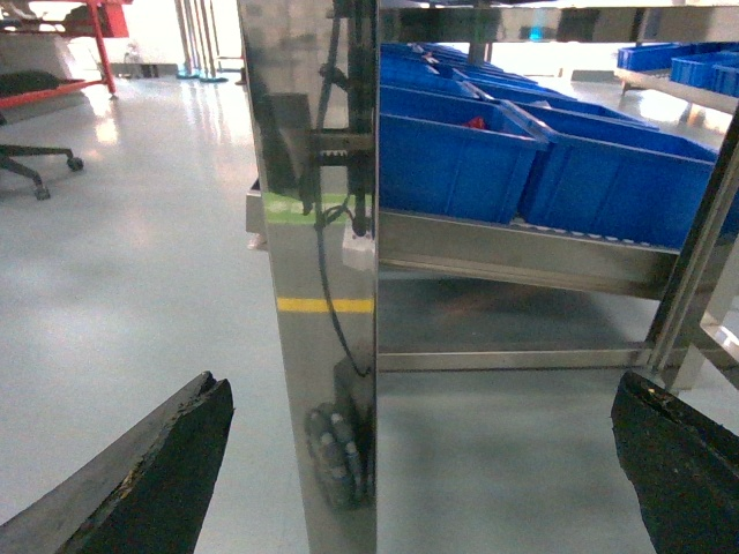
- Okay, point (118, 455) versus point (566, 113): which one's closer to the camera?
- Point (118, 455).
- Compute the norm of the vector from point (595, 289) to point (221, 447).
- Around 0.911 metres.
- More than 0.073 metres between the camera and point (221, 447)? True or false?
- True.
